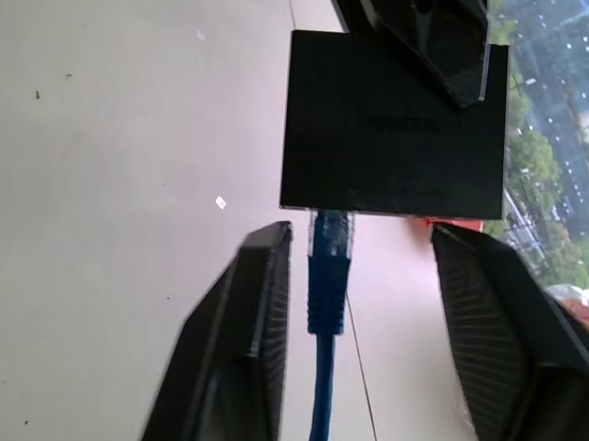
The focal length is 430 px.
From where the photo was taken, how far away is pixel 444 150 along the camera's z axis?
0.09 metres

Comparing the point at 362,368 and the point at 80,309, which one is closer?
the point at 80,309

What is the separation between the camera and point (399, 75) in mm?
95

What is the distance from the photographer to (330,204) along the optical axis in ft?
0.31

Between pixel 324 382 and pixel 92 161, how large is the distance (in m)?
0.13

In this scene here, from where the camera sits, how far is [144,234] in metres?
0.18

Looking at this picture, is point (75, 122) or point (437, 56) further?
point (75, 122)

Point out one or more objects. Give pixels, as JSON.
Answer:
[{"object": "blue Ethernet cable", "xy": [328, 320]}]

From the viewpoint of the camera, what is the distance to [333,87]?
0.318 ft

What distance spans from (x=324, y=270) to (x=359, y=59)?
0.05 m

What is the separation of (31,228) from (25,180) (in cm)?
1.8

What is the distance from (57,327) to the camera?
14.4 centimetres

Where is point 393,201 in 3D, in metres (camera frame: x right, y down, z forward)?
(0.022, -0.004, 0.095)

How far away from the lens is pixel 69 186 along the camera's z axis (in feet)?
0.53

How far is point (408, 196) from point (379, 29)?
36 mm

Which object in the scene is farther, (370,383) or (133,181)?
(370,383)

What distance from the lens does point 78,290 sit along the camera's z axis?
0.15 m

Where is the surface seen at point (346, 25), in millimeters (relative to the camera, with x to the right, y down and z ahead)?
(12, -46, 99)
